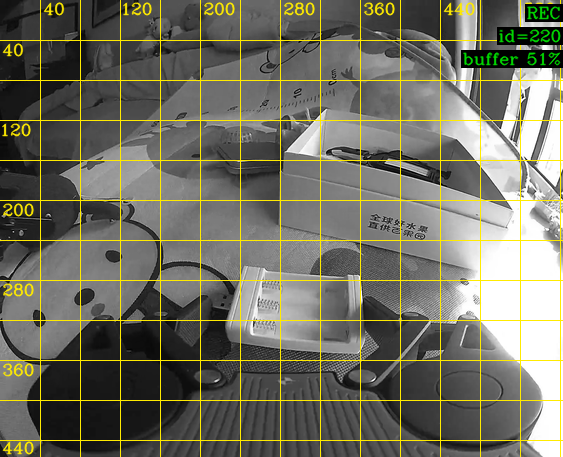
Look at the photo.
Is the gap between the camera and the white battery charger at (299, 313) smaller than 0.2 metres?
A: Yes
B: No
A
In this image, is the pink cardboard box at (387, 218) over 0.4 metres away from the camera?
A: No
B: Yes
A
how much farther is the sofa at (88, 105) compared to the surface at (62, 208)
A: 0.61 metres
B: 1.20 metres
B
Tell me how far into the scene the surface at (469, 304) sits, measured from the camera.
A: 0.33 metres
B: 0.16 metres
B
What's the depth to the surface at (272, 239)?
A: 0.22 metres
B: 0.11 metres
A
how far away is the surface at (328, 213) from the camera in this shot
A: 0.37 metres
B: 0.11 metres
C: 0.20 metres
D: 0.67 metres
C
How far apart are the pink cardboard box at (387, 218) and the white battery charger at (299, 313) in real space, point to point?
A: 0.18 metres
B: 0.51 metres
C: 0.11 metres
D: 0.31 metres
C
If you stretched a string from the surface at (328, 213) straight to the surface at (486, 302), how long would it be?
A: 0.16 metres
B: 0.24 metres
A
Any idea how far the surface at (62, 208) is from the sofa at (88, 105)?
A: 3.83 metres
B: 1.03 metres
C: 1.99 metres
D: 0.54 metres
C
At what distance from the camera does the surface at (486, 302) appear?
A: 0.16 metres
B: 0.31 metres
A
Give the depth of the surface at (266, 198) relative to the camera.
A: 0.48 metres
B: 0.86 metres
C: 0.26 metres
C
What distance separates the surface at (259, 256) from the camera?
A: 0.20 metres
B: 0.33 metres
A
